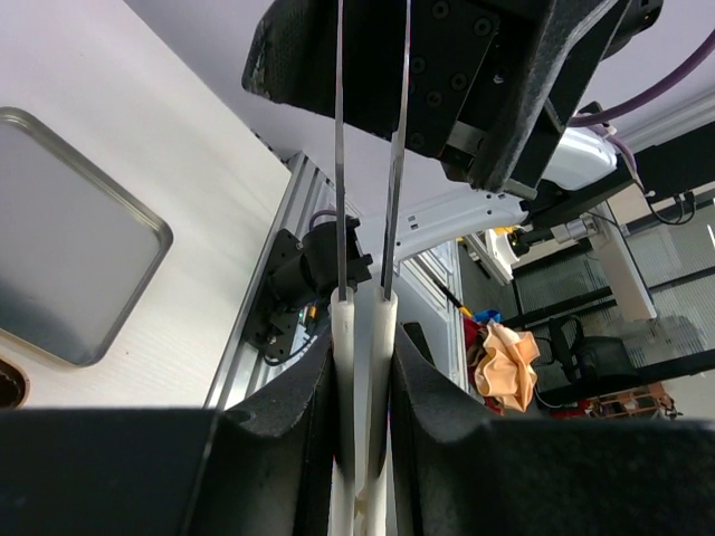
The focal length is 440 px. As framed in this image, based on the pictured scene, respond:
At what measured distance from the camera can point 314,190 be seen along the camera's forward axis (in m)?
0.774

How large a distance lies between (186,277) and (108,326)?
106 mm

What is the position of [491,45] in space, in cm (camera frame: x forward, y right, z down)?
(15.3, 4.5, -8.0)

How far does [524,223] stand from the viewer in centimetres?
50.3

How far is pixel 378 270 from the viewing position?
52.0 cm

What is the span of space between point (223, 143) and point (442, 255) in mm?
716

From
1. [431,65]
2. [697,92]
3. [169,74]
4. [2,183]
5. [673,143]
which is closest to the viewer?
[431,65]

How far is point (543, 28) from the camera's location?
0.108 metres

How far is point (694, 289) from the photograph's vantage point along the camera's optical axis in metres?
3.514

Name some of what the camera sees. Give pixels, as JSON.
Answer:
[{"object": "metal tweezers", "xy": [341, 168]}]

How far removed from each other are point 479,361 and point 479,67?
1.117 meters

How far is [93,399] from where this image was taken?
36.0 cm

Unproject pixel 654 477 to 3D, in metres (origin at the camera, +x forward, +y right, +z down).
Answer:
(0.031, 0.021, 0.015)

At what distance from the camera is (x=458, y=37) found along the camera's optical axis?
0.481 ft

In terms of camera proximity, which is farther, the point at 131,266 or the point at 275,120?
the point at 275,120

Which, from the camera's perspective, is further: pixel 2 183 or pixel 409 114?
pixel 2 183

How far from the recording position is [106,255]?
0.419 metres

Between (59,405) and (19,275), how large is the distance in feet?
0.364
